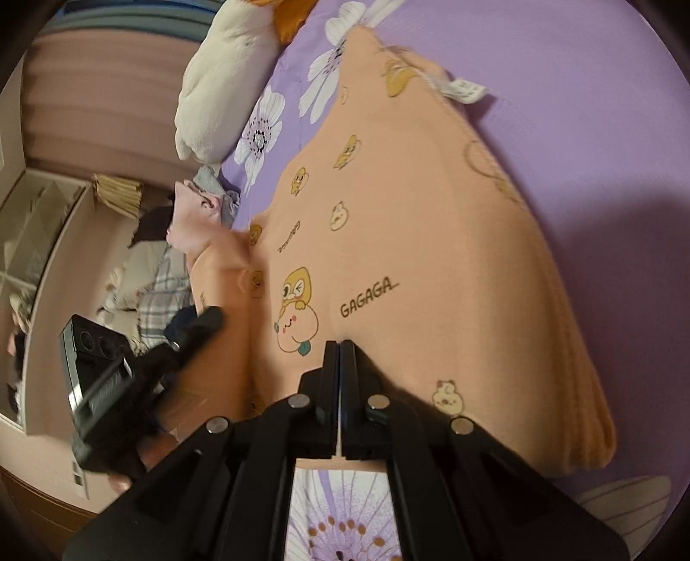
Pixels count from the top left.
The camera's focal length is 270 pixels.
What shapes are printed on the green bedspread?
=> It's purple, with white flowers.
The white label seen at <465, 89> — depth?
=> About 7 cm.
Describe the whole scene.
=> A peach garment with cartoon prints is spread on a purple cover decorated with large white flowers. Black gripper jaws reach in from the bottom, and another black gripper is at the left side of the garment. Behind them are a white plush toy, some other fabric items and pale shelving.
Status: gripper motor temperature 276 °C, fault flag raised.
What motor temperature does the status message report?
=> The reported gripper motor temperature is 276 °C.
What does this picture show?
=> A peach garment printed with small cartoon characters lies on a purple floral cover, with black grippers near it.
